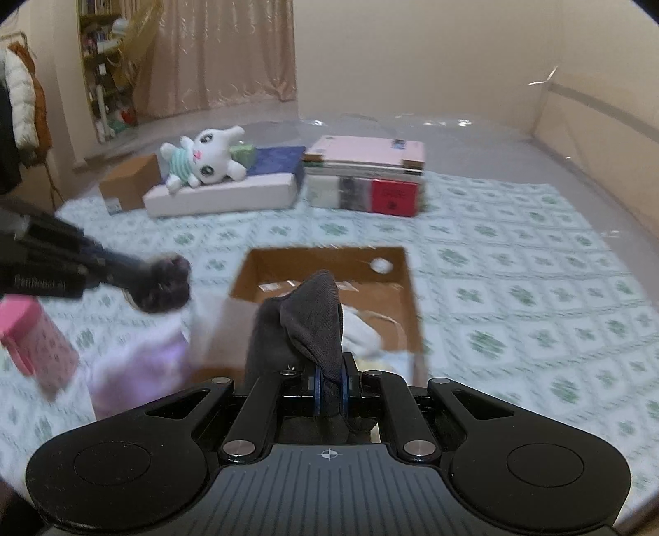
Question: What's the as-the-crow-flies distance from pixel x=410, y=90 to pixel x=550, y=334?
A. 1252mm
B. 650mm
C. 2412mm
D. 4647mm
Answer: A

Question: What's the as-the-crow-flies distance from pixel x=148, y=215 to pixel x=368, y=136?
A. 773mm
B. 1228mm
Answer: A

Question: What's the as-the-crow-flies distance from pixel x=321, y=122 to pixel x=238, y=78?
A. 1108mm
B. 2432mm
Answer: A

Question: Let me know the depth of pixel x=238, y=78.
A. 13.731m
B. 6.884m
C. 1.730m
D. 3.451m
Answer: C

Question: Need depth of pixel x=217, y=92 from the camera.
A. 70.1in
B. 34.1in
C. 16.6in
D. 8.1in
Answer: A

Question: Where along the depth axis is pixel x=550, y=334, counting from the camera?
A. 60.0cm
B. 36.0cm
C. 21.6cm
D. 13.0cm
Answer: B

